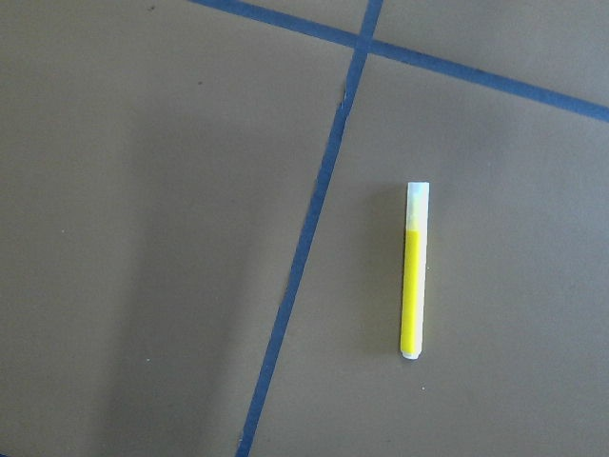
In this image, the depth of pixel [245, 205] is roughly 338 mm.
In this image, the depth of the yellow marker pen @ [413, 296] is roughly 333 mm.
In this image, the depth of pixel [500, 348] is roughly 340 mm.
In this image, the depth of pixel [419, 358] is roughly 342 mm.
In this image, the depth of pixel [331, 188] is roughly 335 mm.
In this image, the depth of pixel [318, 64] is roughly 328 mm.
